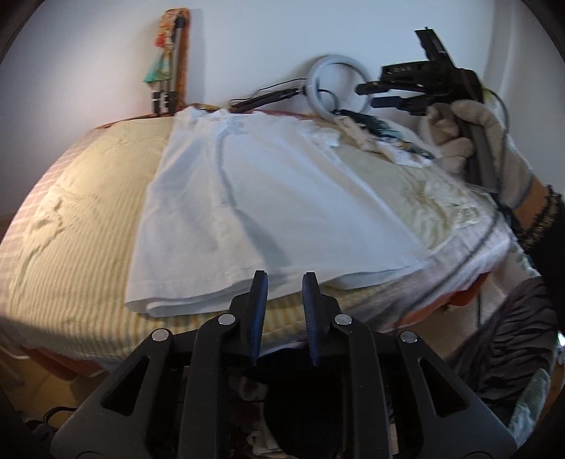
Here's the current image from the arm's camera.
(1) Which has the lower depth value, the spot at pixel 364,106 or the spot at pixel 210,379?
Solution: the spot at pixel 210,379
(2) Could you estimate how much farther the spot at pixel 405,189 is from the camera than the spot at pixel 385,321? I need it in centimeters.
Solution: 17.7 cm
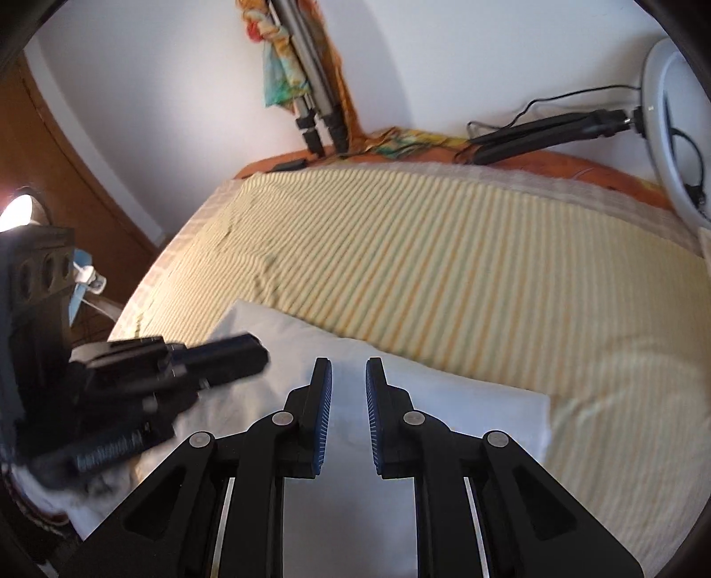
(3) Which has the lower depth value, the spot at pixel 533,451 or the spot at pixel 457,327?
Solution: the spot at pixel 533,451
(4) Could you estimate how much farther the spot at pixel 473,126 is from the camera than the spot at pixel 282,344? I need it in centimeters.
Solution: 10.0 cm
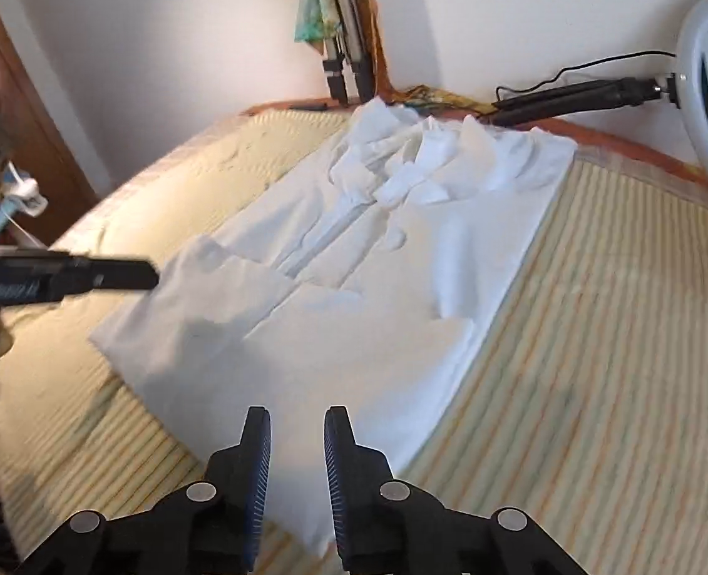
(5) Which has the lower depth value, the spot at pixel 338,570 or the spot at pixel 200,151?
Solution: the spot at pixel 338,570
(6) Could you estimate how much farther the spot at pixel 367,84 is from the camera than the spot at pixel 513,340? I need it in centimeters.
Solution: 27.8 cm
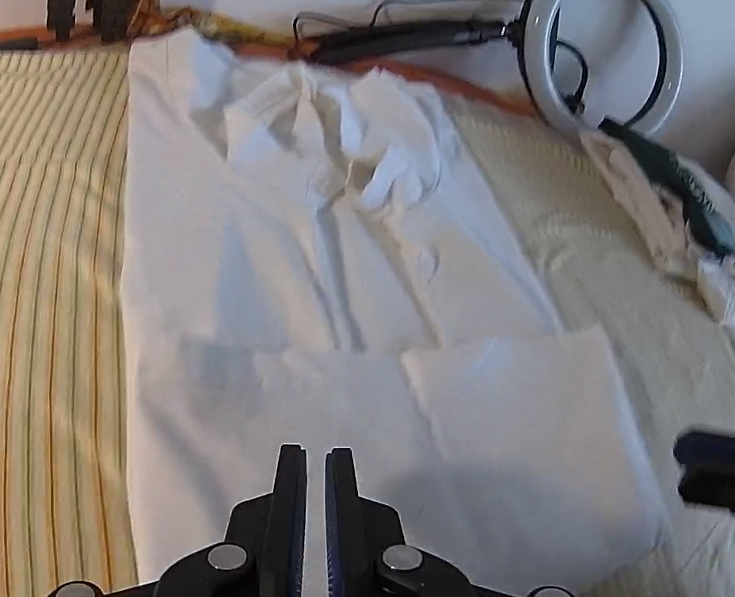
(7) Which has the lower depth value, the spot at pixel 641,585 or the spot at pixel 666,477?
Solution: the spot at pixel 641,585
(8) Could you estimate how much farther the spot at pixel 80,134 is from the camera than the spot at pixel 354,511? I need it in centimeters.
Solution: 15.5 cm
